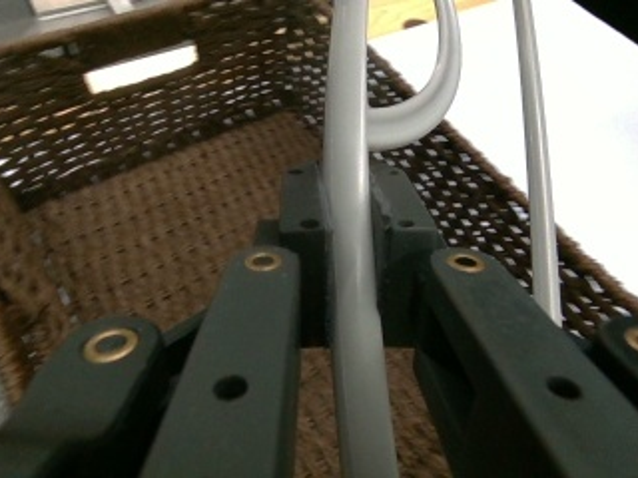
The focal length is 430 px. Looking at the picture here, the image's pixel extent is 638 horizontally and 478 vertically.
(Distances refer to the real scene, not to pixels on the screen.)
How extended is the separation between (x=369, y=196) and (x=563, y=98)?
0.521m

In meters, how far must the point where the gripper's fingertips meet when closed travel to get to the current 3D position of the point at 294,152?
0.295

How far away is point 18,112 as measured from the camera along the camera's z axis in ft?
0.930

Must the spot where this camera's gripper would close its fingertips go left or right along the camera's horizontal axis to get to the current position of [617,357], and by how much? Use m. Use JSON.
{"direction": "right", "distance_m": 0.039}

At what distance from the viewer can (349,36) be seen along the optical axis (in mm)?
110

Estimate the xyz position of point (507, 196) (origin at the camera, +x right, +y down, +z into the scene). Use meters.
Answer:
(0.109, -0.025, 0.251)

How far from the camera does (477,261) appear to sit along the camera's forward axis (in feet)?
0.268

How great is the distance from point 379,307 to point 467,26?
1.941ft

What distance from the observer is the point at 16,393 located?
0.531 ft

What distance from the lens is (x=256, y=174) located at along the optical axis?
0.373 metres

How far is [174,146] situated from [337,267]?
1.062ft

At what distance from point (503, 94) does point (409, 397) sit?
37.5 centimetres

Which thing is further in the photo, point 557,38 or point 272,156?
point 557,38

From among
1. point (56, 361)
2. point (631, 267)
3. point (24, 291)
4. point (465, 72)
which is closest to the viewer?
point (56, 361)

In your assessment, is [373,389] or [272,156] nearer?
[373,389]

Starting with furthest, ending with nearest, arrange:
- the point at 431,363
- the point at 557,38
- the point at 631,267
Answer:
the point at 557,38, the point at 631,267, the point at 431,363

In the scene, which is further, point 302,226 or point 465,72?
point 465,72

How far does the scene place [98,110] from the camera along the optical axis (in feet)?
1.041

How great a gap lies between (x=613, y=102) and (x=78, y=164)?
1.930 feet

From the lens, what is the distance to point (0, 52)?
0.255 metres

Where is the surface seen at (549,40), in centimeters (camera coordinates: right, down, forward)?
(31.1, -26.8, 58.4)

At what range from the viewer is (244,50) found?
1.180 feet

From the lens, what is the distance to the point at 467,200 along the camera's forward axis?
0.914 ft

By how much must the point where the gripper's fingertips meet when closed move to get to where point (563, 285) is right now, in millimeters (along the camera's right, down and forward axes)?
(134, 31, 137)

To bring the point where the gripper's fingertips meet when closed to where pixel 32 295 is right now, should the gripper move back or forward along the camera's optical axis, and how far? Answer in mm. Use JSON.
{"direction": "forward", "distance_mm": 122}

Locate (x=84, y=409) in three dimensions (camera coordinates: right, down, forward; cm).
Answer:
(-2.9, 2.1, 5.3)

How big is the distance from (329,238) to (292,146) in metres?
0.318
